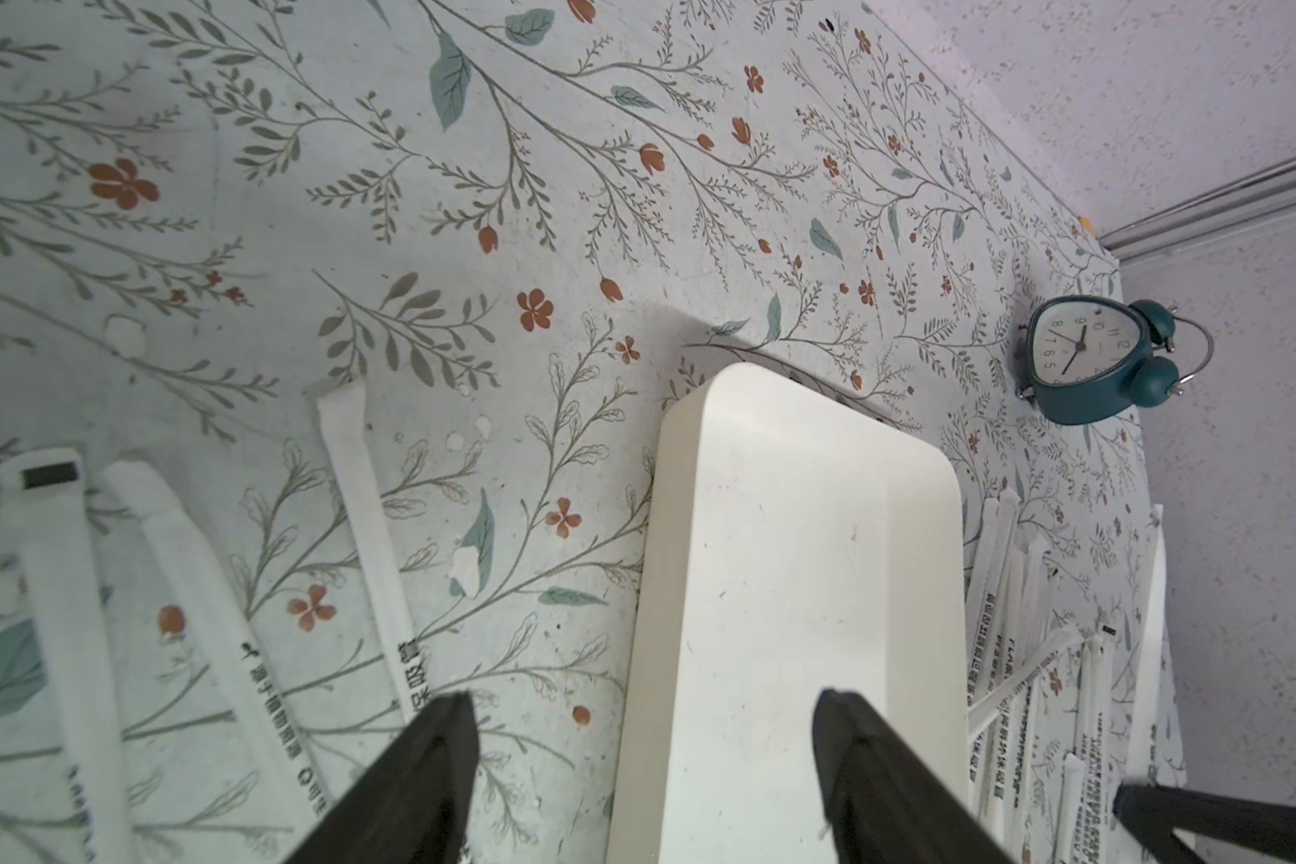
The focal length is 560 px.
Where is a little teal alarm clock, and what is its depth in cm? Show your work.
Location: (1092, 370)
Edges: (1115, 302), (1115, 413)
Apparent size = 413 - 302 = 111 px
Actual size ≈ 8.3 cm
Depth = focal length * actual size / apparent size = 560 * 8.3 / 111 = 41.9 cm
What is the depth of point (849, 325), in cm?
34.9
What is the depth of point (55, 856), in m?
0.13
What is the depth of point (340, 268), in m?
0.19
